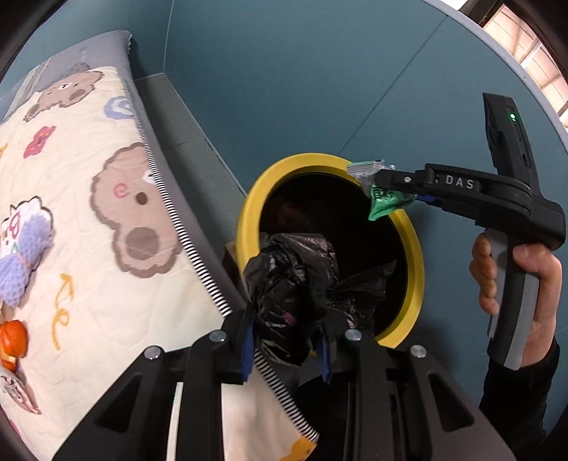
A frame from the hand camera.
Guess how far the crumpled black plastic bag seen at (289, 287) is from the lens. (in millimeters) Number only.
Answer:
95
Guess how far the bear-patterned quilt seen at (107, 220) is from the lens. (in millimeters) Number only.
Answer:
181
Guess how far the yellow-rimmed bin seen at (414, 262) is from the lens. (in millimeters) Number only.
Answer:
289
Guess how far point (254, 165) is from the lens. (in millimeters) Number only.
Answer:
727
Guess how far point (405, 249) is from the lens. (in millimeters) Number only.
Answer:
308
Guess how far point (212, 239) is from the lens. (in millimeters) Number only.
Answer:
765
